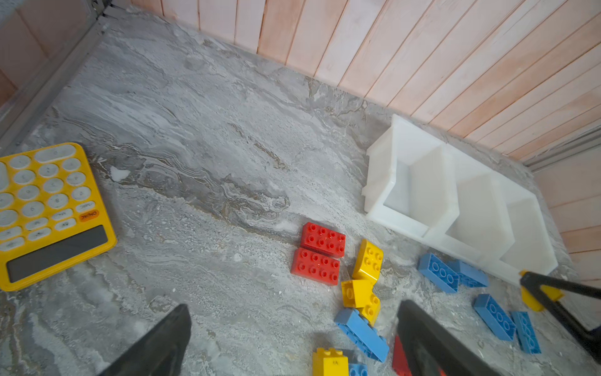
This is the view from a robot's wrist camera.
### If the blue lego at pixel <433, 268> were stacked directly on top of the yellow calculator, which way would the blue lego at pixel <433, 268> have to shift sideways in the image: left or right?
left

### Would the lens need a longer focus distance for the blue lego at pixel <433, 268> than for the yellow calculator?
yes

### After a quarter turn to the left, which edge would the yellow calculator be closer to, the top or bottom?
bottom

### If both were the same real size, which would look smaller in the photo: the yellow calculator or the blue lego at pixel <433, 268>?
the blue lego

